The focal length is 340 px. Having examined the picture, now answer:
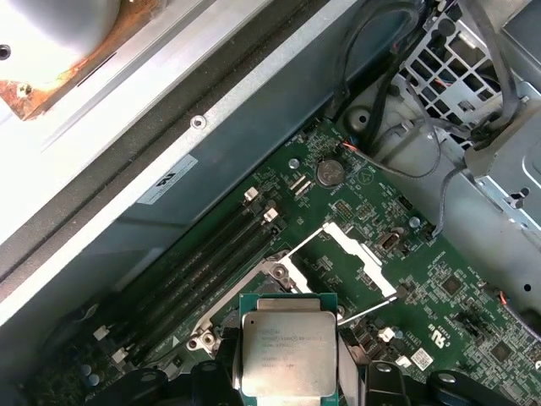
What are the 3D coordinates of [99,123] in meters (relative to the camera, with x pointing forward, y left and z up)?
(0.281, 0.145, 0.070)

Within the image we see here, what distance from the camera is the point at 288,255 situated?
0.24 metres

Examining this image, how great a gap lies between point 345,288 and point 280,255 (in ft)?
0.18

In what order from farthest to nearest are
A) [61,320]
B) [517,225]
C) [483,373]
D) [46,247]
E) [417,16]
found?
[517,225] > [483,373] > [61,320] > [417,16] > [46,247]

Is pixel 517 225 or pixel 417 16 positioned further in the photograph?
pixel 517 225

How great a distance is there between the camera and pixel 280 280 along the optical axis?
0.24 meters

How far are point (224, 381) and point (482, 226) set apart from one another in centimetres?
24.9

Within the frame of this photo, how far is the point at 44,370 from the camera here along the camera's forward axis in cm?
24.6

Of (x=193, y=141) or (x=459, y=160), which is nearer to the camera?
(x=193, y=141)

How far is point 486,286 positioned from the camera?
246mm

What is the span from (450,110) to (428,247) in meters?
0.10

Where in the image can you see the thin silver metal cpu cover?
[351,245]

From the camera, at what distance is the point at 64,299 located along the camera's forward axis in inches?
7.30

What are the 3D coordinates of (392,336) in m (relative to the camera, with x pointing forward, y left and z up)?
(0.226, -0.083, -0.088)

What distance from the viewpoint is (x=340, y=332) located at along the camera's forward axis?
0.470ft

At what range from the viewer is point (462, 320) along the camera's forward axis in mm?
242

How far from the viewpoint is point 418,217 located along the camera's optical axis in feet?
0.82

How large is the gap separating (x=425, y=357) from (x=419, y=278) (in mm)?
57
